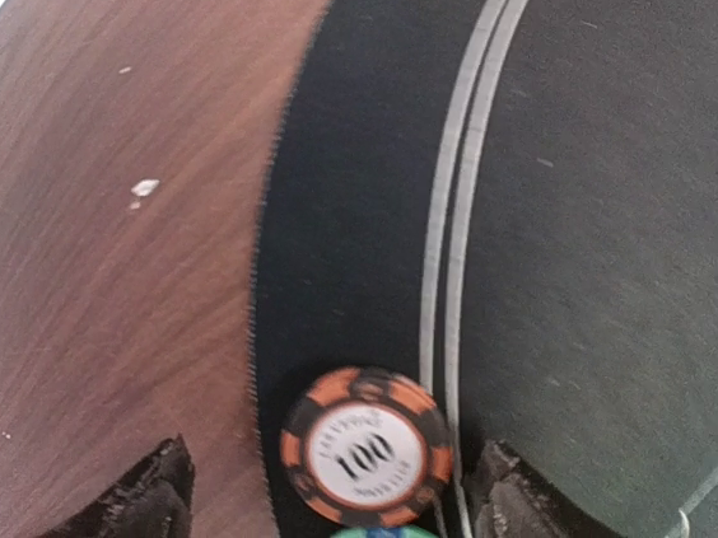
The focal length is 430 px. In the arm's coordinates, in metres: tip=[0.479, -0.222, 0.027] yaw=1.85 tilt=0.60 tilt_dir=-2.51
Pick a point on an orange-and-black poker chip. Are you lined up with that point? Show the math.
Orange-and-black poker chip: pixel (367, 447)
Spot straight below the gripper: (333, 467)
Gap right in the picture ≈ 0.009 m
Gap up in the picture ≈ 0.006 m
Picture right, in the arm's axes = (cos(yaw), sin(yaw)) = (cos(1.85), sin(1.85)) = (-0.276, 0.961)
Picture up, in the arm's axes = (-sin(yaw), cos(yaw)) = (-0.961, -0.276)
Move = gap right · picture right + gap up · picture up = 0.009 · (-0.276, 0.961) + 0.006 · (-0.961, -0.276) = (-0.008, 0.007) m
Target = tip + move = (0.479, -0.222) + (-0.008, 0.007) = (0.471, -0.215) m
Distance to move = √((-0.008)² + 0.007²) = 0.011 m
Lined up (within 0.02 m)? 0.011 < 0.02, so yes
